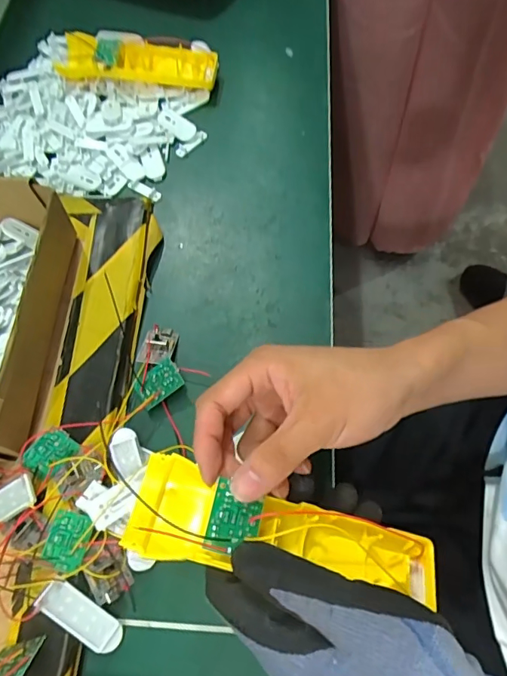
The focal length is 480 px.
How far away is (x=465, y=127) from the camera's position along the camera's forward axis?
2.985ft

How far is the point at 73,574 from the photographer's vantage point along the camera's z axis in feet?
0.998

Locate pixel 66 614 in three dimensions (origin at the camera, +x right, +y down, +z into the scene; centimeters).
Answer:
(-11.7, 17.3, 29.9)

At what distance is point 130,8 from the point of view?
1.883 feet

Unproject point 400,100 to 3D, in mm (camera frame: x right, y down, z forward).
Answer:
(246, -397, 800)

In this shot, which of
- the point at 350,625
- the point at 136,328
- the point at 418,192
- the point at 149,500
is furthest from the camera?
the point at 418,192

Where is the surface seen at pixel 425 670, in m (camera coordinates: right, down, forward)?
(0.072, 0.140, 0.202)

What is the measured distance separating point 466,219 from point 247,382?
1253 millimetres

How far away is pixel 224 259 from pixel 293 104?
0.653 feet

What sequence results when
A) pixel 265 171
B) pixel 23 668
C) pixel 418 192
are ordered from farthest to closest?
pixel 418 192
pixel 265 171
pixel 23 668

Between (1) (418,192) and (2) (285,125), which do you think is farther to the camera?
(1) (418,192)

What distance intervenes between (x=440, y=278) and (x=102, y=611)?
114.1 cm

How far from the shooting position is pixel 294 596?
21.2 centimetres

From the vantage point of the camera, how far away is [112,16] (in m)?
0.591

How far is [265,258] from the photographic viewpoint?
415 millimetres

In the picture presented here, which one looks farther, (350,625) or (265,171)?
(265,171)

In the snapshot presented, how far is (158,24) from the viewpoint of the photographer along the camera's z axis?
1.907 feet

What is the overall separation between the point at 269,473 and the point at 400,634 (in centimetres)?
8.8

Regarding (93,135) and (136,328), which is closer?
(136,328)

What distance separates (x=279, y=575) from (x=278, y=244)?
27.6cm

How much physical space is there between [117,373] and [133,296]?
0.067 metres

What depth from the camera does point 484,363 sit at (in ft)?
1.003

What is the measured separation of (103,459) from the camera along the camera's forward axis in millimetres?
332
